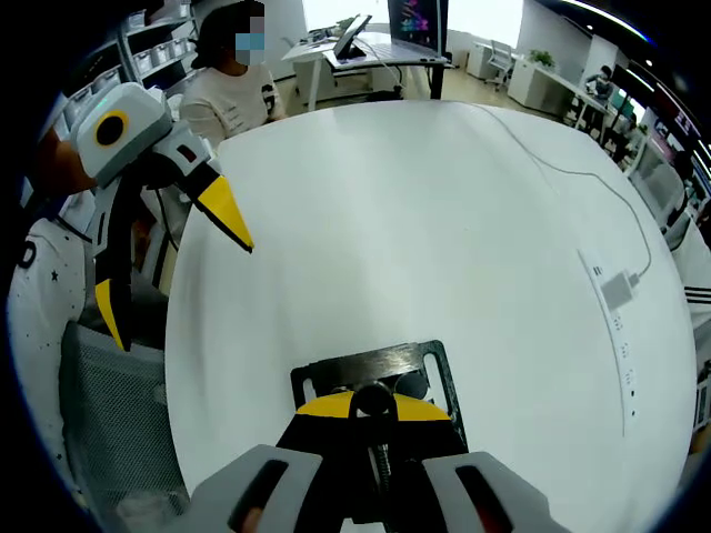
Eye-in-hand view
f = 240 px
| deeper object, the point at [204, 110] vs the small dark rubber stopper located at [372, 398] | the point at [204, 110] |
| spatial distance the small dark rubber stopper located at [372, 398] to the point at [204, 110] | 80.2 centimetres |
| front-most of the point at [247, 253], the point at [200, 436] | the point at [200, 436] |
| the point at [292, 130] depth estimate | 37.9 centimetres |
